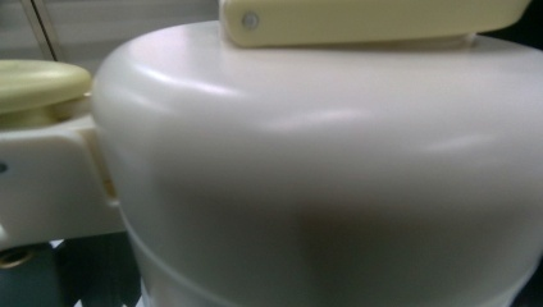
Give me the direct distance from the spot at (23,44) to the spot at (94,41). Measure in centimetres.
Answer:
23.3 cm.
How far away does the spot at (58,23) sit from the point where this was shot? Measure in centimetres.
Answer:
107.1 cm.
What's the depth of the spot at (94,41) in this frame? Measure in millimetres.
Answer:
1173 mm.
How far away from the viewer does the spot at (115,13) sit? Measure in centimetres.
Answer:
117.5 cm.
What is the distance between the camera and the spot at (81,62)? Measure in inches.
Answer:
46.3 in.
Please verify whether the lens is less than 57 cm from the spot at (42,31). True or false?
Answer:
False.
